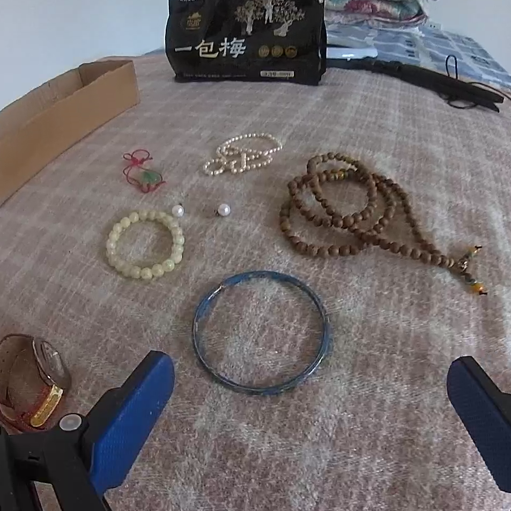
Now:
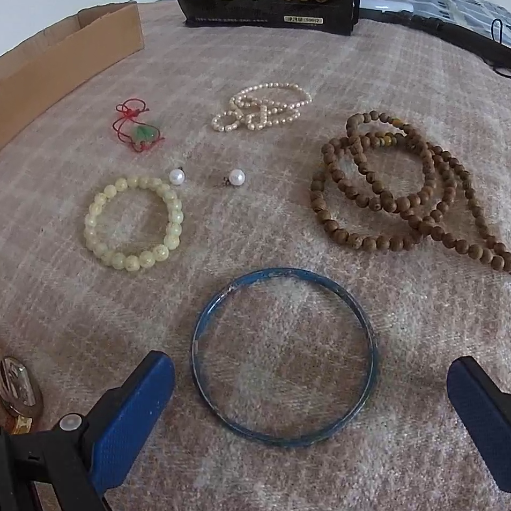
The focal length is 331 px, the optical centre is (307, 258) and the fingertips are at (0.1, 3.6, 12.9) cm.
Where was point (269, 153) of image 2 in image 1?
[248, 190]
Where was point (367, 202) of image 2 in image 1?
[321, 221]
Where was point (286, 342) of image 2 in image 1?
[262, 321]
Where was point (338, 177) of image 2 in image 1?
[300, 205]
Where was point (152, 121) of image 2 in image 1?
[154, 168]
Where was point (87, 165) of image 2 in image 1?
[103, 202]
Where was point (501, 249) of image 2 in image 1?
[432, 248]
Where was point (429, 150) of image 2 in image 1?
[374, 179]
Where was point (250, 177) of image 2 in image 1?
[234, 209]
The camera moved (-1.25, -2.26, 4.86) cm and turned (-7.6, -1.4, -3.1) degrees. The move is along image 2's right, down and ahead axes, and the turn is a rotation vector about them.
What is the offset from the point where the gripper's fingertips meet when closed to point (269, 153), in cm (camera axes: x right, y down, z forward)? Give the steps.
In image 1: (248, 190)
Lens distortion: too large to triangulate
Estimated depth ≈ 18.2 cm
Right of the camera ≈ -2.2 cm
Down from the camera ≈ -6.0 cm
From the fingertips = (right, down, depth) - fingertips = (-2.2, -6.0, 18.2) - (0.1, 3.6, 12.9) = (-2.3, -9.6, 5.3) cm
Between the fingers? no
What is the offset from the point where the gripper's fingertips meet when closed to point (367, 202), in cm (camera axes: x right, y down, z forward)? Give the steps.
In image 1: (321, 221)
Lens distortion: small
With the camera's turn undone = (321, 221) rotated by (7.6, 1.4, 3.1) degrees = (333, 177)
Parallax in x = 333 - 367 = -34 px
Pixels from centre = 333 - 307 = 26 px
Depth = (focal length · move right - pixels from centre · move ahead) / parallax = (331 · (-1.25) - 26 · 4.86) / (-34) = (-413.75 - 126.36) / (-34) = -540.11 / (-34) = 15.9 cm
Right of the camera = (x - centre x) · depth / focal length = (367 - 307) · 15.9 / 331 = 2.9 cm
Down from the camera = (y - centre y) · depth / focal length = (202 - 258) · 15.9 / 331 = -2.7 cm
From the fingertips = (right, down, depth) - fingertips = (2.9, -2.7, 15.9) - (0.1, 3.6, 12.9) = (2.8, -6.3, 3.0) cm
Between the fingers? no
